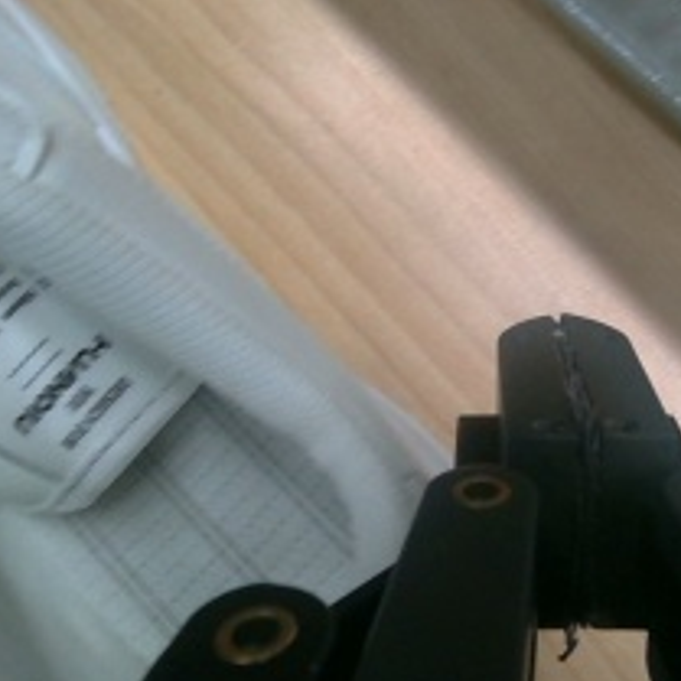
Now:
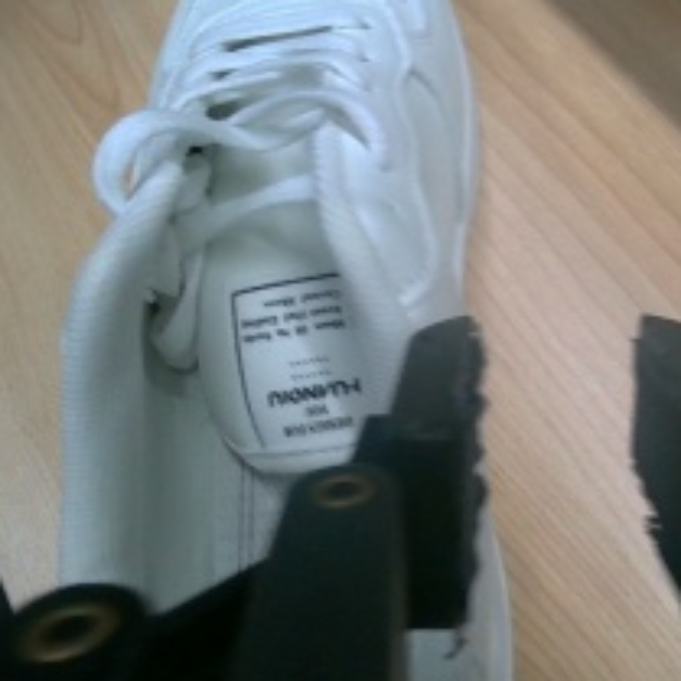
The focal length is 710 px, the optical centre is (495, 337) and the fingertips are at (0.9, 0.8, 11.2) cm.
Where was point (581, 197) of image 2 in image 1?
[316, 223]
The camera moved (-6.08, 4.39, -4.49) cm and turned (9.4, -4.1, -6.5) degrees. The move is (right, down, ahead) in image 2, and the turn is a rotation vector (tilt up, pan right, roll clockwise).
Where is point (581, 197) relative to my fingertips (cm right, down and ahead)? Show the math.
Match in image 1: (316, 223)
Lens distortion: small
Corrected for the turn = (316, 223) rotated by (-9.4, 4.1, 6.5) degrees = (378, 325)
Parallax in x = 378 - 581 = -203 px
Pixels from centre = 378 - 495 = -117 px
Depth = (focal length × move right - pixels from centre × move ahead) / parallax = (710 × (-6.08) - (-117) × (-4.49)) / (-203) = (-4316.8 - 525.33) / (-203) = -4842.13 / (-203) = 23.9 cm
Right of the camera = (x - centre x) × depth / focal length = (581 - 495) × 23.9 / 710 = 2.9 cm
Down from the camera = (y - centre y) × depth / focal length = (197 - 337) × 23.9 / 710 = -4.7 cm
Offset = (right, down, depth) - fingertips = (2.9, -4.7, 23.9) - (0.9, 0.8, 11.2) = (2.0, -5.5, 12.7) cm
Between the fingers? no
